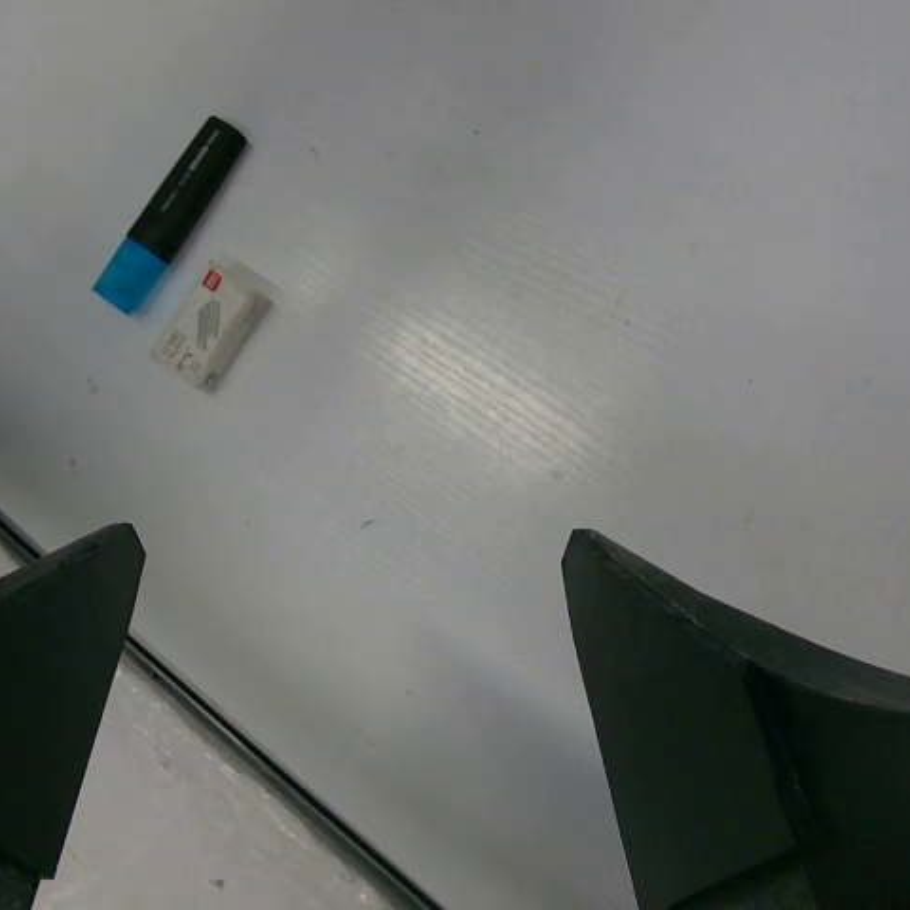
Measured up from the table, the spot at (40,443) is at 0.0cm.
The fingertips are 16.7cm off the table.
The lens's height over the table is 30.7cm.
